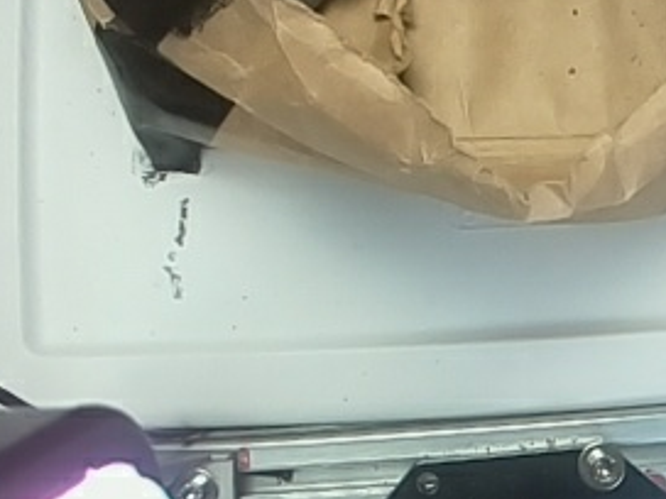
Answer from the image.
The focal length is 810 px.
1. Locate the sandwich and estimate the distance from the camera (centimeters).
Not in this picture
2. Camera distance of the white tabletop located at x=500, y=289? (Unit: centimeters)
~28.5 centimetres
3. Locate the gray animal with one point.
No gray animal in view
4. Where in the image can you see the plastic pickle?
Plastic pickle not visible
